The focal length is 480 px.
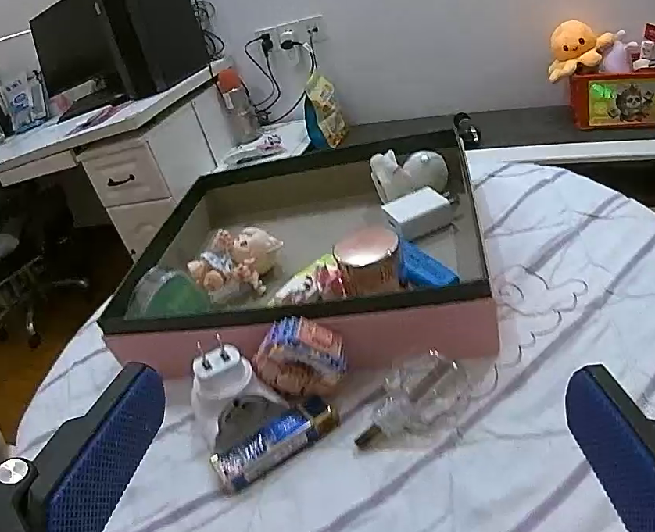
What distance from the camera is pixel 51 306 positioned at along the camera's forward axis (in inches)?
77.37

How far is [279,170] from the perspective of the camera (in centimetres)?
49.0

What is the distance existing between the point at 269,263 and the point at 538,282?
0.714ft

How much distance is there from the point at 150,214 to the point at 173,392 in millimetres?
1141

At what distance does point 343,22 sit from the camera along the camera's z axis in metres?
1.360

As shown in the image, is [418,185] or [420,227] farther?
[418,185]

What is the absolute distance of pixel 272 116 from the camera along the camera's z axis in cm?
162.6

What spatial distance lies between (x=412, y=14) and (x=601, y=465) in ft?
4.746

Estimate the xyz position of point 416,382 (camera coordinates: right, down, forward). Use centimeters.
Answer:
(5.1, 6.8, 27.3)

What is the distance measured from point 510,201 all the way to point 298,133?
118.4 cm

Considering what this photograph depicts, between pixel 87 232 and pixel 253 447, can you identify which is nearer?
pixel 253 447

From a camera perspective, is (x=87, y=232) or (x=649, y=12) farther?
(x=87, y=232)

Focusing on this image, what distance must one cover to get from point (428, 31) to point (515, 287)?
4.009 feet

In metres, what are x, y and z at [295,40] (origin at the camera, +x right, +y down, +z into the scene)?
(-0.111, -0.723, 1.431)

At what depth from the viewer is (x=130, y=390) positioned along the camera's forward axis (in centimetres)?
9.7

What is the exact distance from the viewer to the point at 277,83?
1546 mm

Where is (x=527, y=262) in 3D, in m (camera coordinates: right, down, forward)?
(0.148, -0.001, 0.336)

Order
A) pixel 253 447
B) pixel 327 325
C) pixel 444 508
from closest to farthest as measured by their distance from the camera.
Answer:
pixel 444 508, pixel 253 447, pixel 327 325

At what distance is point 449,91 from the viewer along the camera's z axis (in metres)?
1.393

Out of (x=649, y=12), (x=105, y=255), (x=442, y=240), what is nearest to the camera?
(x=442, y=240)

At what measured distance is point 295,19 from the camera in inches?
55.12

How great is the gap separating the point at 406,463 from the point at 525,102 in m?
1.367

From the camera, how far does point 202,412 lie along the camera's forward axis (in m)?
0.273
